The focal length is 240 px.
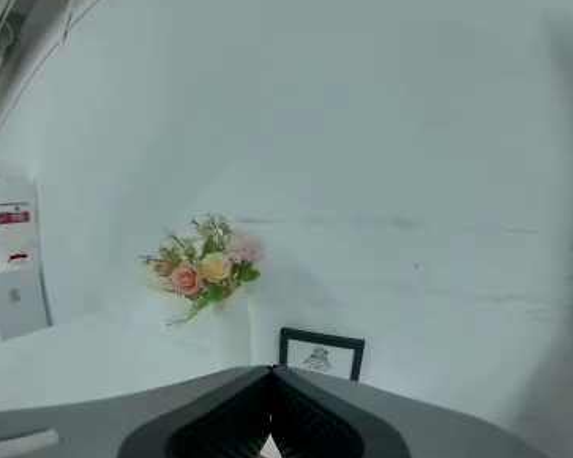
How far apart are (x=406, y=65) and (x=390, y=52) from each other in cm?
3.6

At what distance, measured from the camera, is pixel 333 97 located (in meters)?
0.384

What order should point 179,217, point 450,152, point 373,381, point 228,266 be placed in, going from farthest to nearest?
point 179,217 > point 373,381 > point 450,152 > point 228,266

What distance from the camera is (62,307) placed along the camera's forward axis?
776mm

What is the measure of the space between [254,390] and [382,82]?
0.448 metres

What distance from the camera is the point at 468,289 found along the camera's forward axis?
0.319 meters

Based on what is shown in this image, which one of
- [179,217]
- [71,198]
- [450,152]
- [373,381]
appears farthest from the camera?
[71,198]

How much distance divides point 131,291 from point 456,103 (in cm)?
83.4

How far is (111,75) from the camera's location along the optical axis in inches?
23.89

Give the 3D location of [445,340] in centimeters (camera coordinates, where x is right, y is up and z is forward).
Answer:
(26.5, -17.7, 32.8)

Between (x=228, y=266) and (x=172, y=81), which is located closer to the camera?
(x=228, y=266)

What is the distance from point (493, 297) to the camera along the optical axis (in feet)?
0.999

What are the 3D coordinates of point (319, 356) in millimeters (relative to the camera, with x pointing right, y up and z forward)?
(61, -225, 388)

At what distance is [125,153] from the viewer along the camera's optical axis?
1.866 feet

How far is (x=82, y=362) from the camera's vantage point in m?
0.583

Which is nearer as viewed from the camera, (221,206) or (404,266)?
(404,266)

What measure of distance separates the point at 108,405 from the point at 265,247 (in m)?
0.377

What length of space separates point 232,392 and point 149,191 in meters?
0.579

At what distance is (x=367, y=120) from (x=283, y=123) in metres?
0.144

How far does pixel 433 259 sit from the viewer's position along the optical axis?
13.34 inches

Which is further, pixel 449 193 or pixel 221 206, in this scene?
pixel 221 206

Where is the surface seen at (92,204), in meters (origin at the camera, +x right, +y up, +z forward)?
(-0.620, 0.091, 0.636)

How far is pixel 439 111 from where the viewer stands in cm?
32.9
